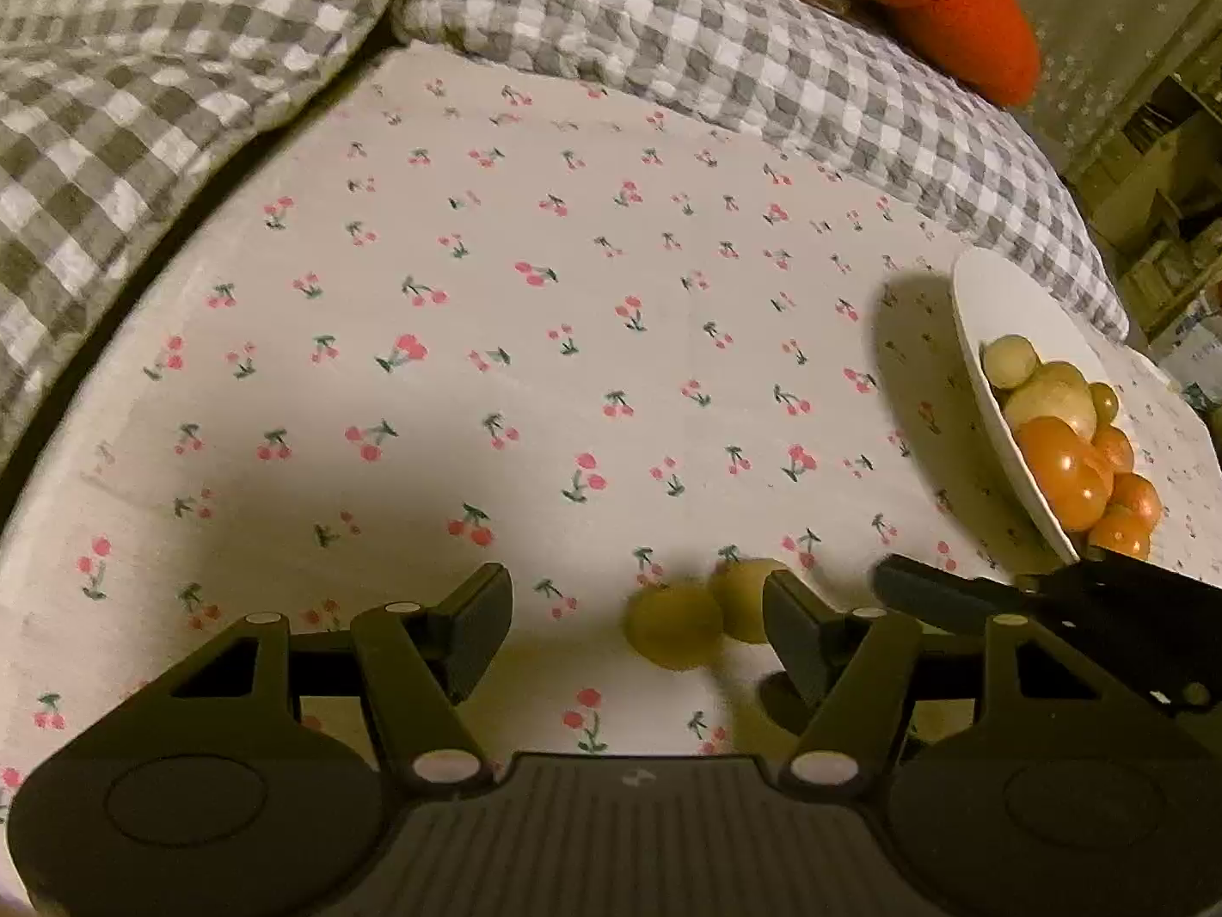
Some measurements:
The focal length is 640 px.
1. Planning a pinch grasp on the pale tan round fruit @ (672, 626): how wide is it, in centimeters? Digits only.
2.8
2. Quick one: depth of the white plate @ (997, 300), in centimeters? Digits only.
30.0
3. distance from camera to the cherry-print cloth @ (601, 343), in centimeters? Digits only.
23.6
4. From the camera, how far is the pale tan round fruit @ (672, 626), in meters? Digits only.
0.169
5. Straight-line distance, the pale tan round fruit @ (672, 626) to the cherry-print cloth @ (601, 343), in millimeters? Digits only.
111
